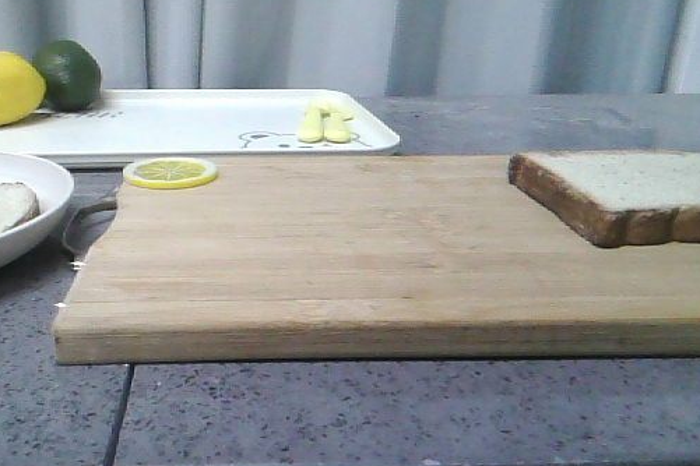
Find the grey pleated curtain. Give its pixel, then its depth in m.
(491, 18), 0.817 m
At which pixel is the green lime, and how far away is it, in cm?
(71, 71), 65.0 cm
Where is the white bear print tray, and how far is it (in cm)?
(301, 130), 56.7 cm
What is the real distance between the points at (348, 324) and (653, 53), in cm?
74.2
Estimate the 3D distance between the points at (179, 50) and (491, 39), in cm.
37.2
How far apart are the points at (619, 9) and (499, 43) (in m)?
0.146
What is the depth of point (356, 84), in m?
0.812
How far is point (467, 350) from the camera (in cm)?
26.0
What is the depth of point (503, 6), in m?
0.804
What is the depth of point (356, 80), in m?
0.811
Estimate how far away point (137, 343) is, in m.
0.255
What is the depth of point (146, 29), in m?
0.776
